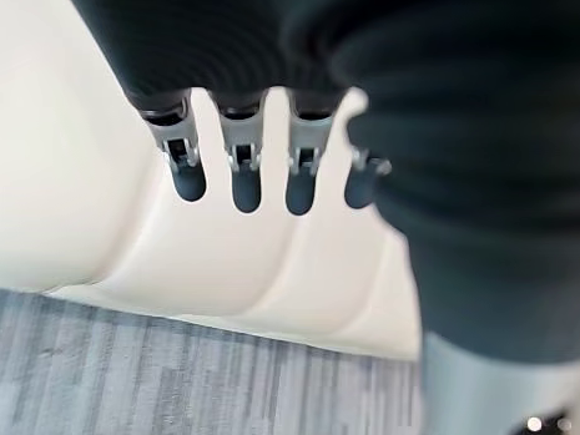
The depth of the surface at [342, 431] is 108.6 cm.
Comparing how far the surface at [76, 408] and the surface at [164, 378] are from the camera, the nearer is the surface at [76, 408].
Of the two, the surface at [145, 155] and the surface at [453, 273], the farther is the surface at [145, 155].
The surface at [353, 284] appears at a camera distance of 57.1 cm.
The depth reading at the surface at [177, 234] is 39.3 cm.
